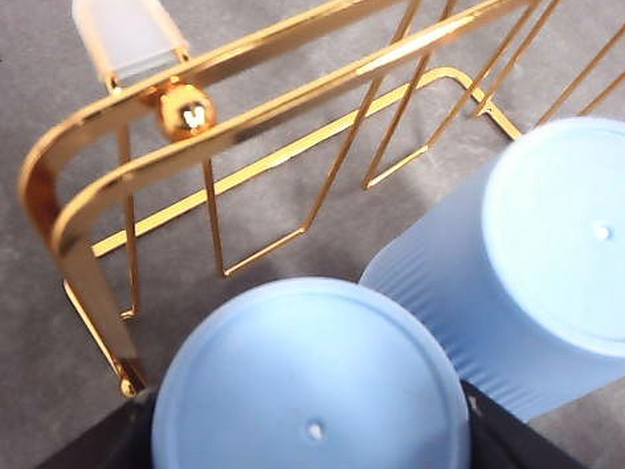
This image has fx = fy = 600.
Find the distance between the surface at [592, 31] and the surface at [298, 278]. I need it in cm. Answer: 33.8 cm
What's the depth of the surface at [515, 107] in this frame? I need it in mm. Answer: 340 mm
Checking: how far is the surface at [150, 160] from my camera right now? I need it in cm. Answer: 9.0 cm
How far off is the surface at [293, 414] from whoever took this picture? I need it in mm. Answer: 106 mm
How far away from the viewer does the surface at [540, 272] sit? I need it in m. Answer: 0.129 m
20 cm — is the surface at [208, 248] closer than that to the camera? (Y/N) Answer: N
